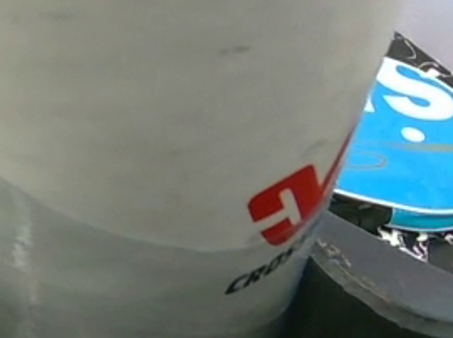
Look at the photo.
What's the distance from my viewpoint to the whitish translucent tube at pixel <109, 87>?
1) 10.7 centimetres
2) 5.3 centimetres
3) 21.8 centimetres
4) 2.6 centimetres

2

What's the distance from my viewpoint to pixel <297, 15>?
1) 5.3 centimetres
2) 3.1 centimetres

1

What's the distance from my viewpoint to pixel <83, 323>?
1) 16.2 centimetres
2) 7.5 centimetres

2

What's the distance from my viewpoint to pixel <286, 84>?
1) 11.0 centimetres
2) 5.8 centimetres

2

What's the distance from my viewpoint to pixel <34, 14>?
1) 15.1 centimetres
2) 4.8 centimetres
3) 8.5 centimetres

2

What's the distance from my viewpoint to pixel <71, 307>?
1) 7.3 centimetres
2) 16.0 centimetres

1

